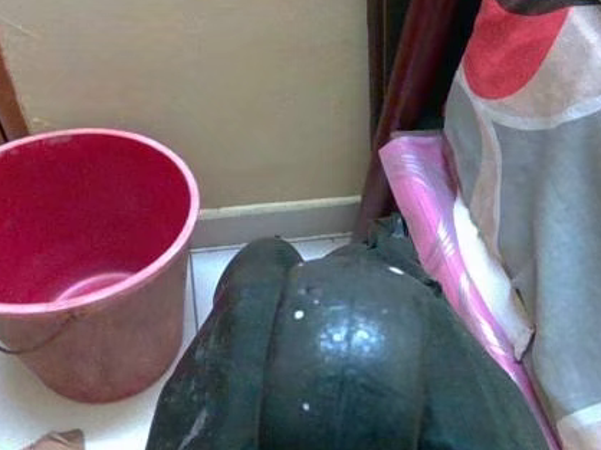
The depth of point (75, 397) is 76.3 cm.
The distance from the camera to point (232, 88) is 74.7 cm.
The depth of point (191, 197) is 67.4 cm.
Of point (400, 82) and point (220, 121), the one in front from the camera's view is point (400, 82).
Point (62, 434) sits 73.8 cm from the camera.
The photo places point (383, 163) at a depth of 65.4 cm.
